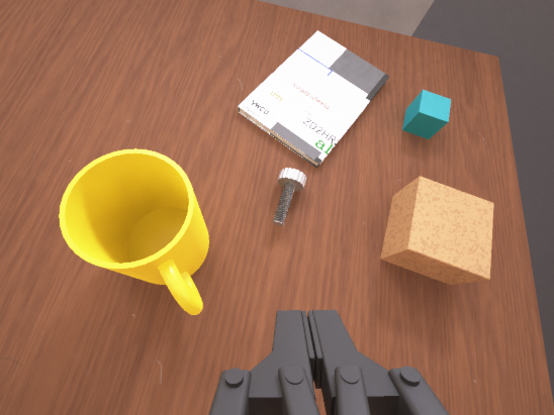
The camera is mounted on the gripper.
Seen from the camera, the mug seen at (137, 221) lies at a depth of 271 mm.
Looking at the cube seen at (427, 114) and the box seen at (440, 232), what sits nearer the lens is the box.
Depth-wise, of the book seen at (313, 97) and the bolt seen at (290, 184), the nearer is the bolt.
